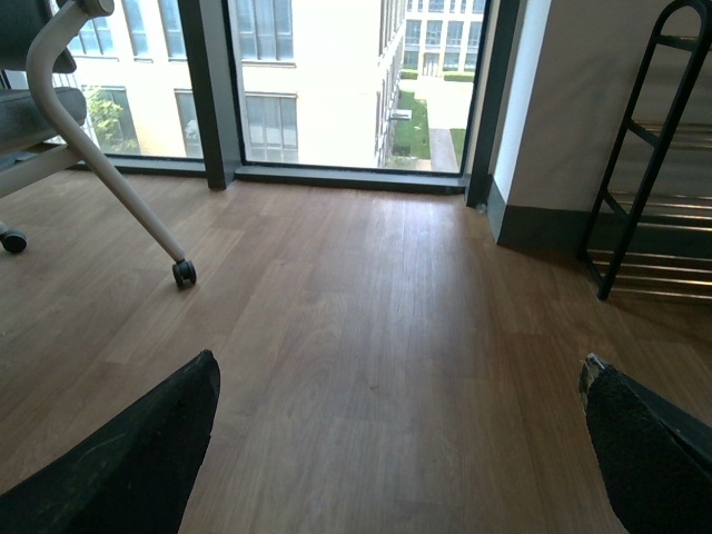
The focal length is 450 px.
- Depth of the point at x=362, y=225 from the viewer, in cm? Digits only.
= 123.8
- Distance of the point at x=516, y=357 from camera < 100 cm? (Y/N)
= Y.
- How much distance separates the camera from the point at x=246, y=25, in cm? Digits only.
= 150.3
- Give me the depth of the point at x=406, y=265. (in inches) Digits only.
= 41.2
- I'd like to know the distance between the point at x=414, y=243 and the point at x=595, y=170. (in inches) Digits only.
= 18.2
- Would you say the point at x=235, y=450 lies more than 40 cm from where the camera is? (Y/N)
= Y.
